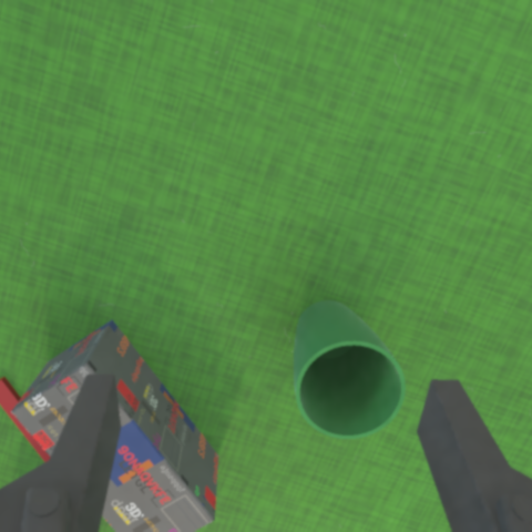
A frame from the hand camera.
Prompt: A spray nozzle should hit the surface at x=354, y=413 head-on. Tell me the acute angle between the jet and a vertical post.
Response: 87°

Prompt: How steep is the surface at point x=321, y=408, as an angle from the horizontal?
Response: 86°

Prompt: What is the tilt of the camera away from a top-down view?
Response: 16°

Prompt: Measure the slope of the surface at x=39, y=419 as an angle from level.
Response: 0°

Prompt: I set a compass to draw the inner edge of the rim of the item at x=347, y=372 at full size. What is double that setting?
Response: 4.5 centimeters

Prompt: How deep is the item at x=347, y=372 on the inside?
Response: 6.6 centimeters

